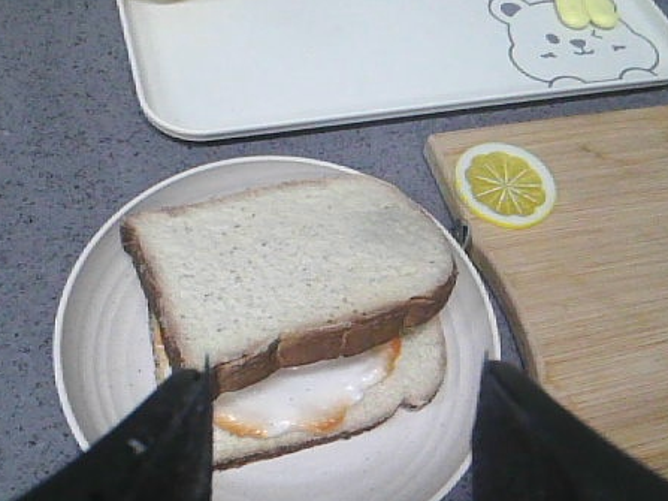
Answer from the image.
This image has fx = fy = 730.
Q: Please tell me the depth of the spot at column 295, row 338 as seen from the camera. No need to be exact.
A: 298 millimeters
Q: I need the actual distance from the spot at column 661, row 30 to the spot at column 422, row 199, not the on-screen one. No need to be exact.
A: 249 millimeters
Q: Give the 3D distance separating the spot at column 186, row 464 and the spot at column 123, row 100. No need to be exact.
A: 364 millimeters
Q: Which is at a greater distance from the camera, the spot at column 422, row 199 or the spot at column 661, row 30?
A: the spot at column 661, row 30
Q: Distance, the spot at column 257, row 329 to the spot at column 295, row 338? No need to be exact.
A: 16 millimeters
